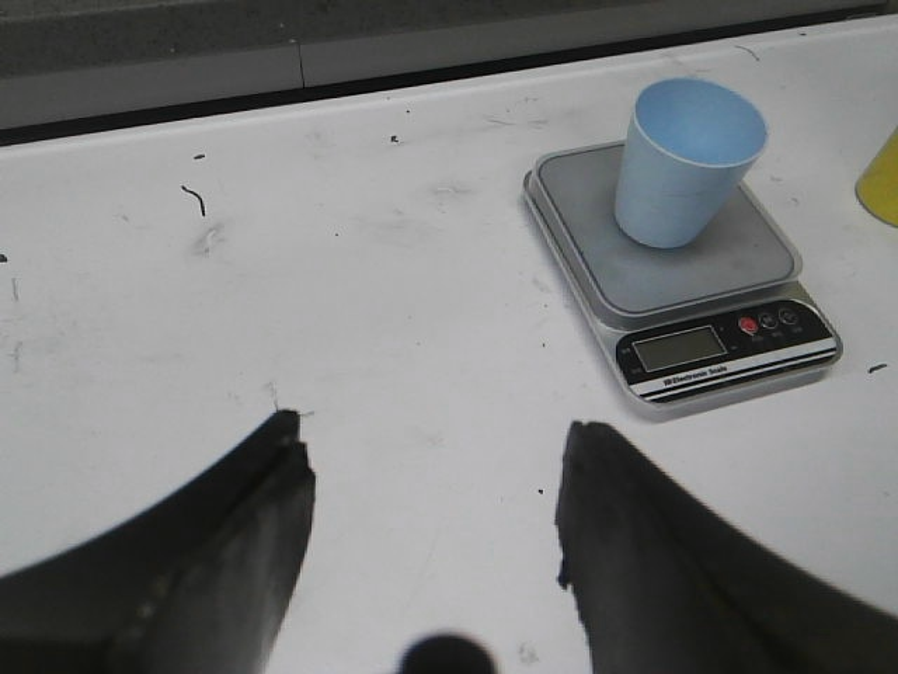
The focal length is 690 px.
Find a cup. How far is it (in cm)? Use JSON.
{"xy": [696, 134], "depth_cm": 42.6}
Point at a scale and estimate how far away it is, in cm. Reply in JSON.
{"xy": [706, 323], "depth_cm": 42.7}
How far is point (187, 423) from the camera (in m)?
0.39
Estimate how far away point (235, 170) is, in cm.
51.4
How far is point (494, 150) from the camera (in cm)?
54.4
